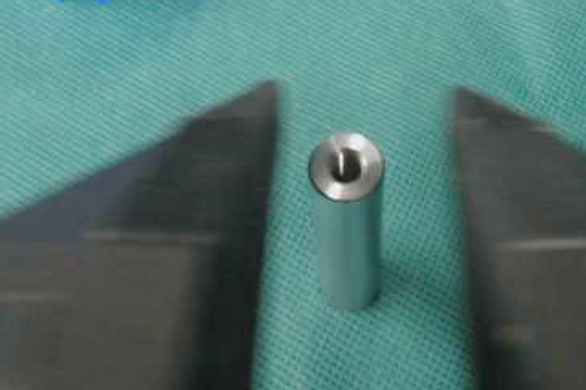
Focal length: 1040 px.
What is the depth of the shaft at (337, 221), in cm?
16.8
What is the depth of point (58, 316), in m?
0.08
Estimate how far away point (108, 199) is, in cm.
10.5
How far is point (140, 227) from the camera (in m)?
0.10
